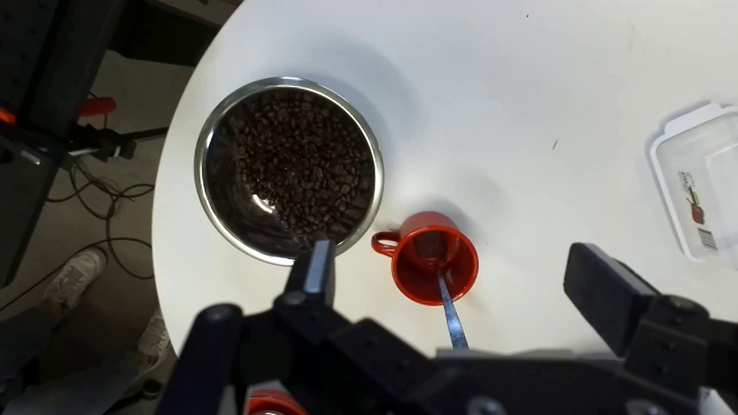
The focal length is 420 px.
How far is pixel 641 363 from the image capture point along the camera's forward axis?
8.7 cm

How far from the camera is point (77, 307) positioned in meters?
1.61

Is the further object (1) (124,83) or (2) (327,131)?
(1) (124,83)

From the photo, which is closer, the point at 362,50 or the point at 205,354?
the point at 205,354

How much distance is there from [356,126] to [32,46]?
31.1 cm

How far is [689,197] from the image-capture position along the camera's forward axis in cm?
49.5

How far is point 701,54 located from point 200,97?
1.873 ft

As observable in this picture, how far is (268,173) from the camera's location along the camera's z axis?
0.51 meters

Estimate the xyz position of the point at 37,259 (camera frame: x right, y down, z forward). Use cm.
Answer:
(-121.5, 18.9, 155.5)

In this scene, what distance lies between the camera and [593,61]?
475 mm

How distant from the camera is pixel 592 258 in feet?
0.48

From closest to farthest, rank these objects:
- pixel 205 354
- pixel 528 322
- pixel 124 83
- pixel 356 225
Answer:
pixel 205 354 → pixel 356 225 → pixel 528 322 → pixel 124 83

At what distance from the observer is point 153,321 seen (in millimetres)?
1531

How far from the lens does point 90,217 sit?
1500mm

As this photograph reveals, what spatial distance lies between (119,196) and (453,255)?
1.37 m

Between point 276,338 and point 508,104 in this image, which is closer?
point 276,338

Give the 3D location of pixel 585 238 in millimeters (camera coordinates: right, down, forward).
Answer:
(269, 37, 525)

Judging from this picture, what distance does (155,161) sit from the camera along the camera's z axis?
1443 millimetres

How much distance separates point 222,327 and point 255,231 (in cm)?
40.5

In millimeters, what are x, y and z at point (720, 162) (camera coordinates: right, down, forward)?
(401, -52, 484)

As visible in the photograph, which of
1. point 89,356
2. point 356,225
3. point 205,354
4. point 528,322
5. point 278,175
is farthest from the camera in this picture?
point 89,356

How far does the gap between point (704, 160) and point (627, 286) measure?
0.48 m

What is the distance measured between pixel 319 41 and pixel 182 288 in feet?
1.23
